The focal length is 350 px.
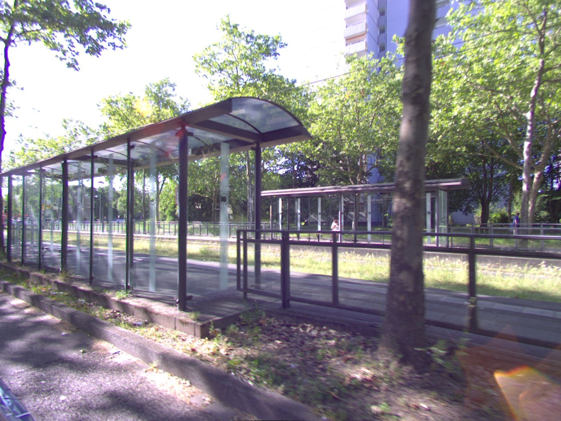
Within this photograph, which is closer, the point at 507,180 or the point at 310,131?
the point at 310,131

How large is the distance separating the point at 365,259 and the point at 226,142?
7.92m

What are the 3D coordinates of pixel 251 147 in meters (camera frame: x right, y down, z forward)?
(-0.49, -1.05, 5.99)

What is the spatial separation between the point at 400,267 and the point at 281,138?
5261 mm

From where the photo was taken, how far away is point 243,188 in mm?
45183

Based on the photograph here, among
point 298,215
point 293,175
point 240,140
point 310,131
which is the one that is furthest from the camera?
point 293,175

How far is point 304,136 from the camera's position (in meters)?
5.31

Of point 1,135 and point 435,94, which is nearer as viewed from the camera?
point 435,94

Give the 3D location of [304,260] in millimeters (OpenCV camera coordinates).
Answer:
(735, 1527, 10928)

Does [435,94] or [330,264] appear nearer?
[435,94]

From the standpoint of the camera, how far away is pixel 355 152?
2615cm

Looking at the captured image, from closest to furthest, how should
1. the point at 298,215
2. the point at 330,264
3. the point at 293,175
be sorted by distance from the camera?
the point at 330,264, the point at 298,215, the point at 293,175

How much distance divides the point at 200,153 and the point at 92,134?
34503mm

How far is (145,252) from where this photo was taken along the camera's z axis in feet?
49.1

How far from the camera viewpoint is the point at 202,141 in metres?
6.41

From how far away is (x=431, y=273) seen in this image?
8.07m

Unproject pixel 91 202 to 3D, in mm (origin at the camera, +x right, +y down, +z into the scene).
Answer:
(-3301, -139, 6032)

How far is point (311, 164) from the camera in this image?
45718 mm

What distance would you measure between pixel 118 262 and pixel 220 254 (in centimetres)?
442

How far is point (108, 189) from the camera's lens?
18.8ft

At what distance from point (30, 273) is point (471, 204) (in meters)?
49.7

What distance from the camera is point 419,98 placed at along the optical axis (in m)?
2.83

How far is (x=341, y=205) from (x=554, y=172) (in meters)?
23.6
